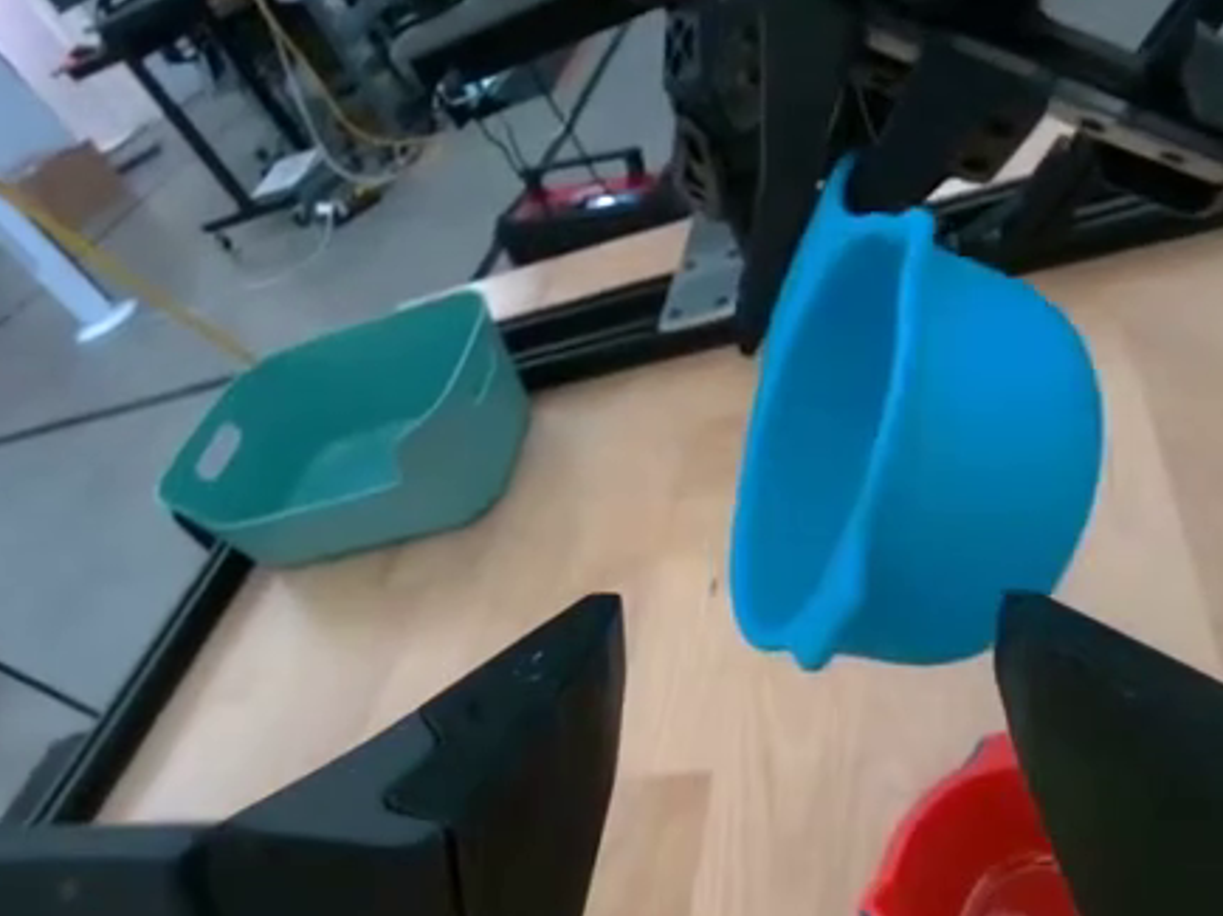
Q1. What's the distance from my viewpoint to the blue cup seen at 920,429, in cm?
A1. I'd say 10.8 cm.

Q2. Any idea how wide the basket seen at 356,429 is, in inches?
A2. I'd estimate 8.6 in.

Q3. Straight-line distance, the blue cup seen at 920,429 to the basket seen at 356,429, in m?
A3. They're about 0.602 m apart.

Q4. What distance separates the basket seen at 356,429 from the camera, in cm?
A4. The depth is 63.5 cm.

